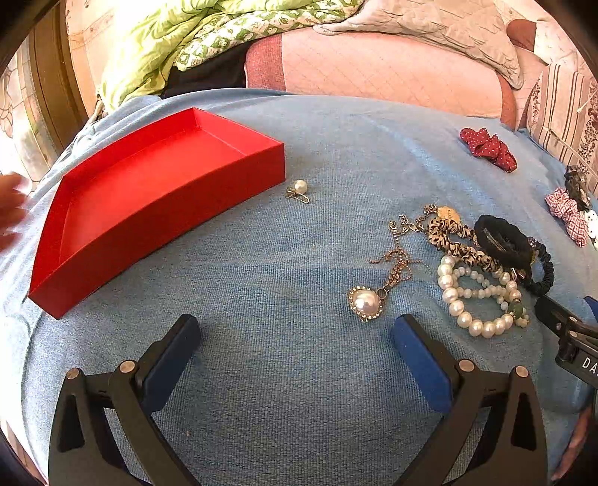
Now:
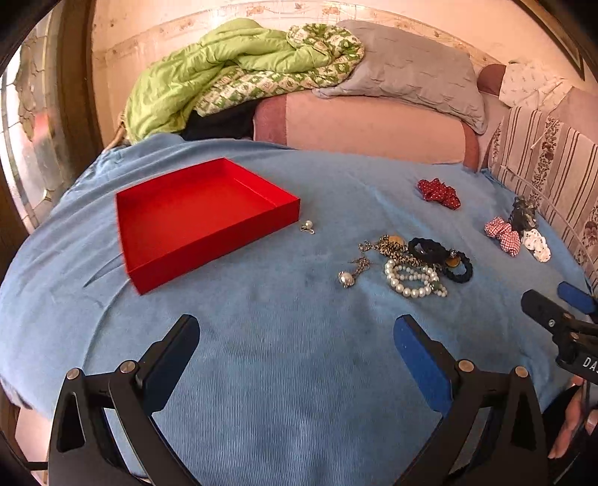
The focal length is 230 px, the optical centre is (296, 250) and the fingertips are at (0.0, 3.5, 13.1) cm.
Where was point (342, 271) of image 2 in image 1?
[358, 285]
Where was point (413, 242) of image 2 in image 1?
[481, 222]
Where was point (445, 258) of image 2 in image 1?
[527, 255]
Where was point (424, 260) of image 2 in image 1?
[500, 260]
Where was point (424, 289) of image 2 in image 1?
[502, 319]
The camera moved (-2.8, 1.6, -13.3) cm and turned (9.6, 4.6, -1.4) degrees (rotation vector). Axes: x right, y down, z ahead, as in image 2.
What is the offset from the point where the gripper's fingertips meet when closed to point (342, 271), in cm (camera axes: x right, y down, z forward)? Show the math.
Same point in image 1: (358, 285)
Lens distortion: small
With the camera's turn undone = (358, 285) rotated by (-9.6, -4.6, 1.4) degrees = (339, 326)
Parallax in y = 326 - 271 = 55 px
Pixels from centre = 326 - 250 = 76 px
Depth = (focal length * move down - pixels from centre * move ahead) / parallax = (230 * 1.6 - 76 * (-13.3)) / 55 = (368 - (-1010.8)) / 55 = 1378.8 / 55 = 25.1 cm
Right of the camera = (x - centre x) * depth / focal length = (342 - 296) * 25.1 / 230 = 5.0 cm
Down from the camera = (y - centre y) * depth / focal length = (271 - 250) * 25.1 / 230 = 2.3 cm
From the fingertips = (right, down, depth) - fingertips = (5.0, 2.3, 25.1) - (0.0, 3.5, 13.1) = (5.0, -1.2, 12.0) cm
Between the fingers? no
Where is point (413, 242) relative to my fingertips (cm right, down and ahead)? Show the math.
Same point in image 1: (481, 222)
Lens distortion: too large to triangulate
Depth ~ 27.1 cm
Right of the camera ~ 15.2 cm
Down from the camera ~ -1.0 cm
From the fingertips = (right, down, depth) - fingertips = (15.2, -1.0, 27.1) - (0.0, 3.5, 13.1) = (15.2, -4.5, 14.0) cm
Between the fingers? no
